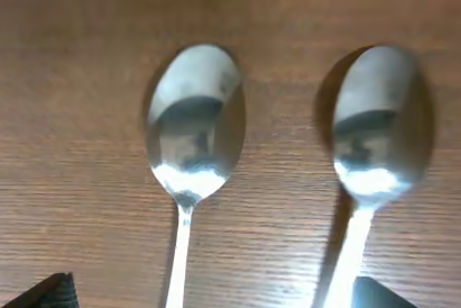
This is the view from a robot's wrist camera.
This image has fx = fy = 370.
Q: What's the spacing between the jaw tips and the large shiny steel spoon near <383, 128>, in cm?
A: 10.1
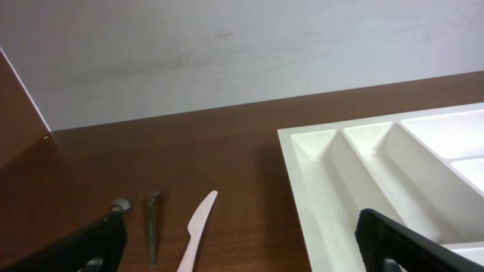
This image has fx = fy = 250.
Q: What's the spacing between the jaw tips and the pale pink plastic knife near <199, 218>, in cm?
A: 24.1
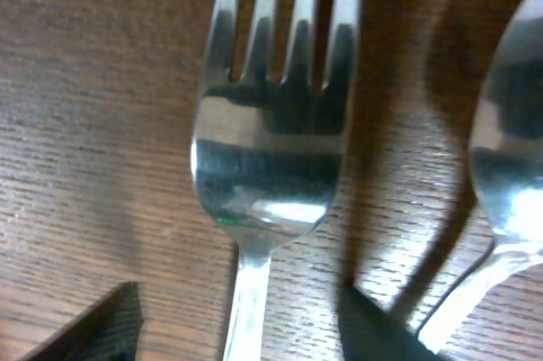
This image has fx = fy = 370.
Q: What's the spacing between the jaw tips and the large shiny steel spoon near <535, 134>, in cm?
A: 7.3
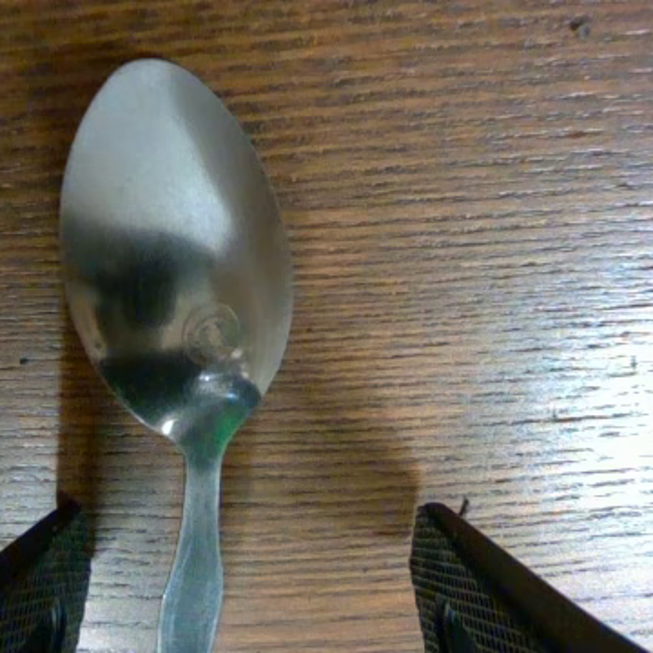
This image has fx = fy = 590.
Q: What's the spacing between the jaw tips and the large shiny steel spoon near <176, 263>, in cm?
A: 5.1
